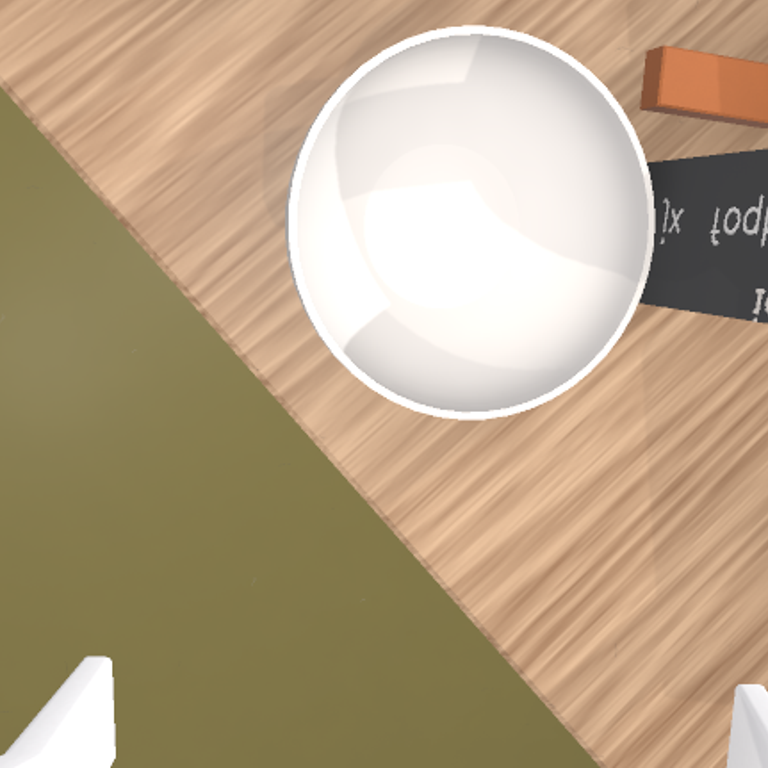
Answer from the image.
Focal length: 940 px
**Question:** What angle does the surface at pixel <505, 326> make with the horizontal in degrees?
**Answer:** around 33 degrees

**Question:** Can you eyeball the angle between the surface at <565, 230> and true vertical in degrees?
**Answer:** around 55 degrees

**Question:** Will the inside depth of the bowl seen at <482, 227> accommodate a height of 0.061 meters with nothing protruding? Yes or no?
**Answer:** no

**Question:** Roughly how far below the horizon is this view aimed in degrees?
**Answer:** around 72 degrees

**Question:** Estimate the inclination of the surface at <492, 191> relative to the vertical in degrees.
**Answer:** around 90 degrees

